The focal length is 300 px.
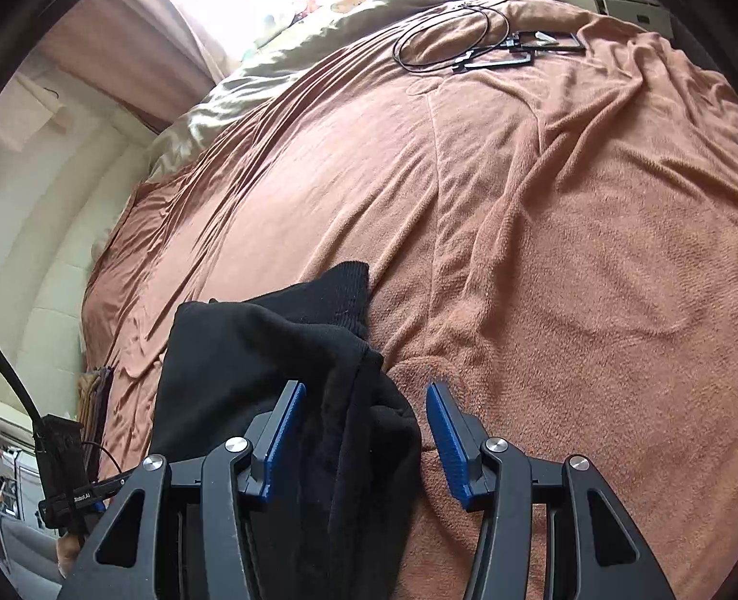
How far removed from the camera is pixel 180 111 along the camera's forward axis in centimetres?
108.2

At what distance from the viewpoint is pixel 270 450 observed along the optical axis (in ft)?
0.253

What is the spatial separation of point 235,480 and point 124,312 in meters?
0.849

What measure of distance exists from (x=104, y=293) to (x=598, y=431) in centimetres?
112.2

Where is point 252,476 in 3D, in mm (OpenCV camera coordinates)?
(-31, 47, 68)

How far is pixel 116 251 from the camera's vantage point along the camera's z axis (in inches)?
30.87

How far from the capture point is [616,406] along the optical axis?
0.113 meters

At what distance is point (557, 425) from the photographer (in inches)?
4.97

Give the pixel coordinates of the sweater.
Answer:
(272,352)

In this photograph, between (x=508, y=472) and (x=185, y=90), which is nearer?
(x=508, y=472)

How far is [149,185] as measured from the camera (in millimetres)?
910

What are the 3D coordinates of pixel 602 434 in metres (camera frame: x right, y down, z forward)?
(0.120, 0.067, 0.110)

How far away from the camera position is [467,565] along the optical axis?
0.104 meters

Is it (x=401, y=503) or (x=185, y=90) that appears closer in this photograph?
(x=401, y=503)

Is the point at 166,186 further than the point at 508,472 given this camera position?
Yes

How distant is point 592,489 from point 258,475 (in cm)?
9.0

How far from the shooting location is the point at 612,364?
122 mm
